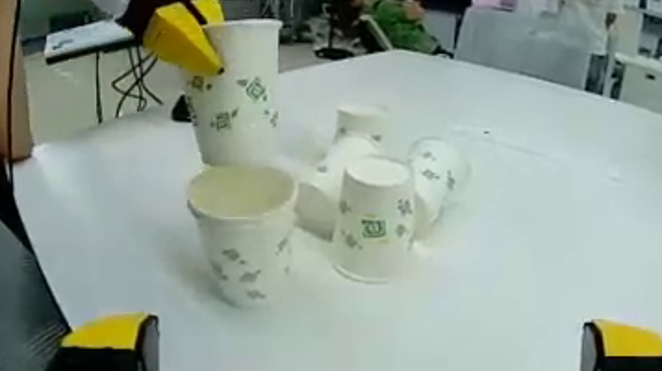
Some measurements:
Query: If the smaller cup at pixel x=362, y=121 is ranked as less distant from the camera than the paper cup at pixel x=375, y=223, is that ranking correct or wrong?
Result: wrong
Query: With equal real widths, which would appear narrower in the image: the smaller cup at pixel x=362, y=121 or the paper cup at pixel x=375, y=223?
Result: the smaller cup
